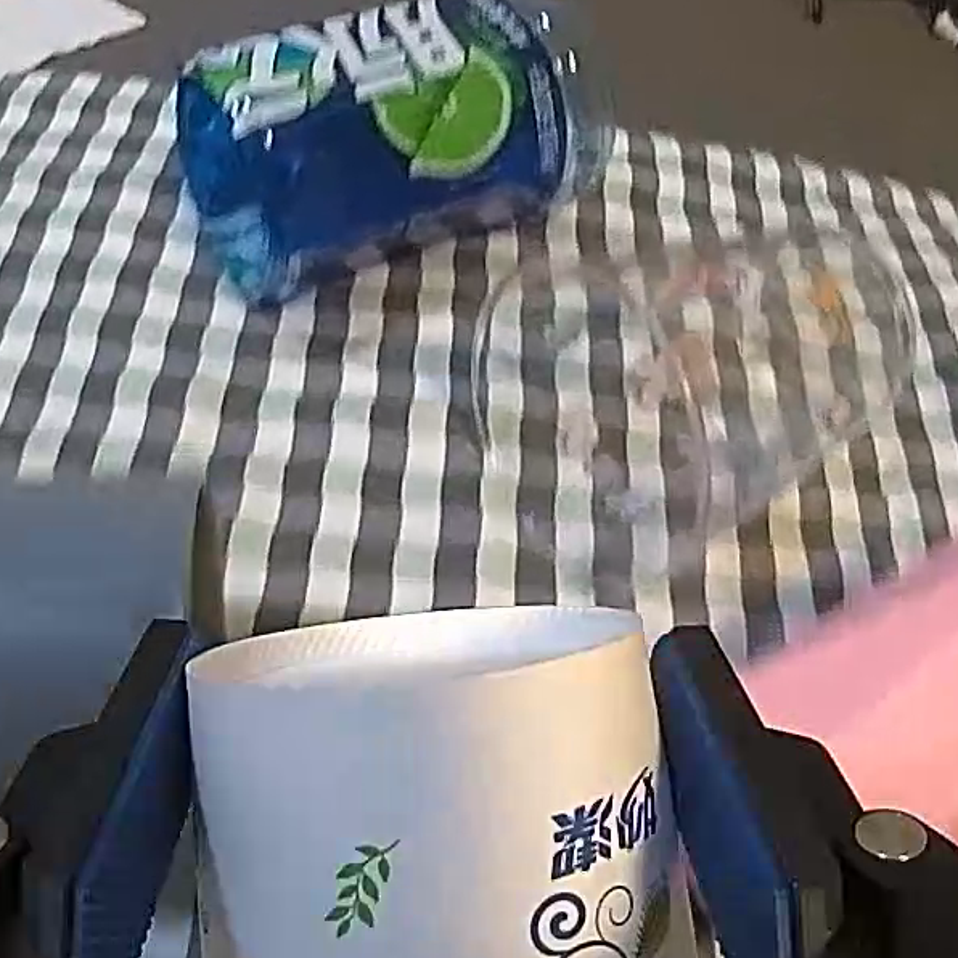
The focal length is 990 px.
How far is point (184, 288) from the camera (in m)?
0.266
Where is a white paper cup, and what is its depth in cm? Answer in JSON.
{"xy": [442, 886], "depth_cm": 7.9}
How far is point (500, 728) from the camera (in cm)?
8.3
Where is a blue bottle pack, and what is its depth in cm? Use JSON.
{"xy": [344, 139], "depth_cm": 22.8}
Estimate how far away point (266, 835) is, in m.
0.085
